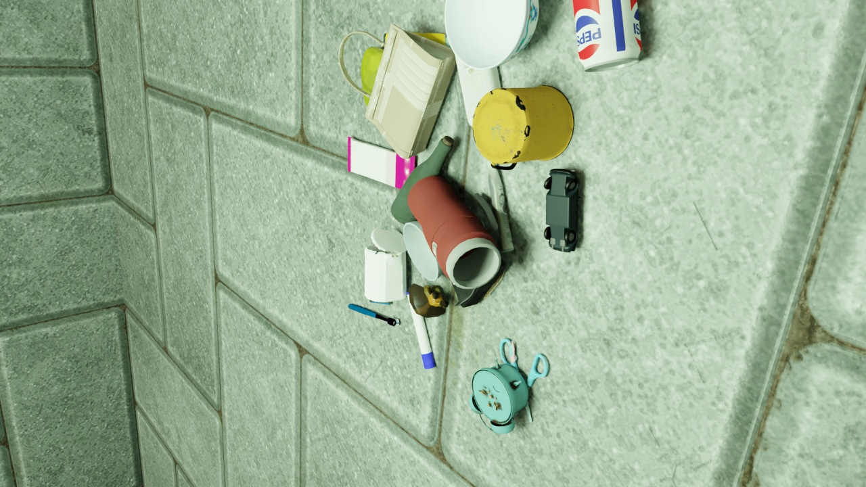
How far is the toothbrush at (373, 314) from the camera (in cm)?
123.5
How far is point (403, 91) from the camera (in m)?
0.96
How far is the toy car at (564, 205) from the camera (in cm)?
82.7
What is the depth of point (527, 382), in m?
0.94
